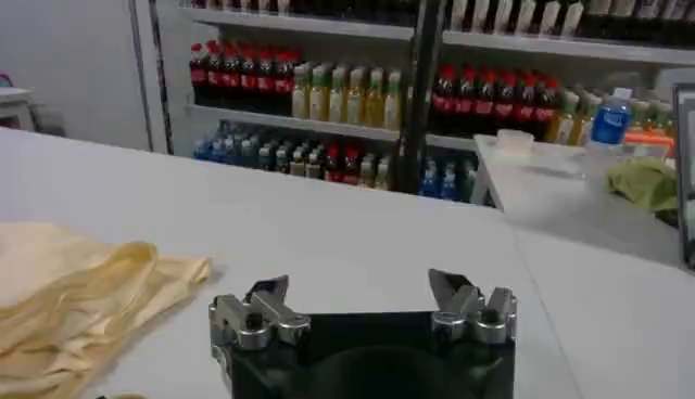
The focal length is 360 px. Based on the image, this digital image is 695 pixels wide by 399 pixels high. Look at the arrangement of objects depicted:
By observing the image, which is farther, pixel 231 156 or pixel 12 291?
pixel 231 156

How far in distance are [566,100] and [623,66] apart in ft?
1.40

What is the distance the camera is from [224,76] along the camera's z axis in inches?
55.07

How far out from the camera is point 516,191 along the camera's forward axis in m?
0.73

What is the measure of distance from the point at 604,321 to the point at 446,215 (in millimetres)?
264

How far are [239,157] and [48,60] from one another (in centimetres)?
166.4

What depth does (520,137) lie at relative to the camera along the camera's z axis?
101.6 centimetres

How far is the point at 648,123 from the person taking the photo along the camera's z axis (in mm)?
1219

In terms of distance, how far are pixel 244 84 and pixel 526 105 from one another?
41.28 inches

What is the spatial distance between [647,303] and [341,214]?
1.342 feet

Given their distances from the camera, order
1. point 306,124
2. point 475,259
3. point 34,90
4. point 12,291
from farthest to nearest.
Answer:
point 34,90
point 306,124
point 475,259
point 12,291

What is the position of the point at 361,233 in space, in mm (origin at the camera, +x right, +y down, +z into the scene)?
(13, 39, 516)

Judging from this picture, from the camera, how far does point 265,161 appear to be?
150.1 cm

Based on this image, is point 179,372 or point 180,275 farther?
point 180,275

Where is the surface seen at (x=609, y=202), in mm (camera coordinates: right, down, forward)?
(523, -9, 722)

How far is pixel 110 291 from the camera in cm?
36.2

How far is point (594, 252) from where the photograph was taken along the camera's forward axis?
52.9 centimetres

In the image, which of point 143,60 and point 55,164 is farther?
point 143,60

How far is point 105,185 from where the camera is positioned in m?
0.58

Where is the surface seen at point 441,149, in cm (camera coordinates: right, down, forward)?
(38.6, -24.7, 154.9)

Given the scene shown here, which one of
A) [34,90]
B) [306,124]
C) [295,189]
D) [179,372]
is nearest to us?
[179,372]

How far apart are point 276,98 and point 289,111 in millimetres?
71

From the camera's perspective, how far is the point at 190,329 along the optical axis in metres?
0.33
